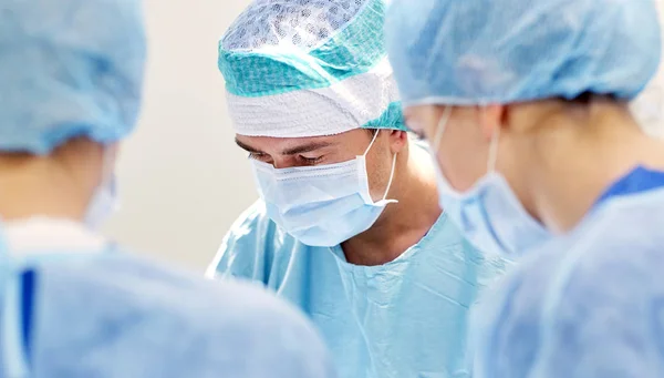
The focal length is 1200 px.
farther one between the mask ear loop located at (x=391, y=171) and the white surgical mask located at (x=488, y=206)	the mask ear loop
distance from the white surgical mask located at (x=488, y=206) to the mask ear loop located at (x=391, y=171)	0.4 m
